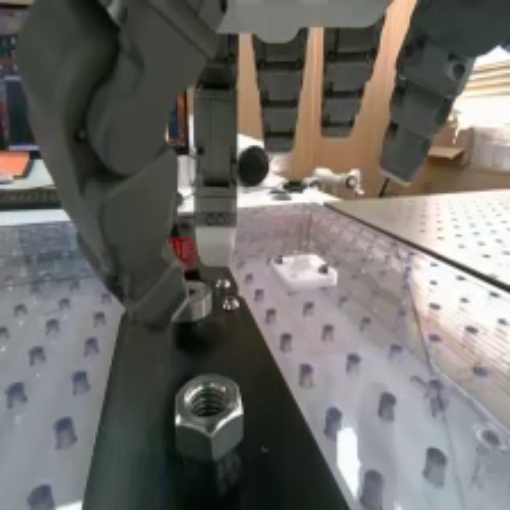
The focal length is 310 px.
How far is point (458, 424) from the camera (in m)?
0.114
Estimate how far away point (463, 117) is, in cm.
268.4
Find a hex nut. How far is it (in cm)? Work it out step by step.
Position in the image: (212, 426)
Endpoints: (176, 418), (242, 418)
Size in pixels = 242 - 176 = 66 px
Physical size ≈ 1.7 cm
Depth = focal length · physical size / size in pixels = 310 · 1.7 / 66 = 8.0 cm
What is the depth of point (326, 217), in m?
0.382
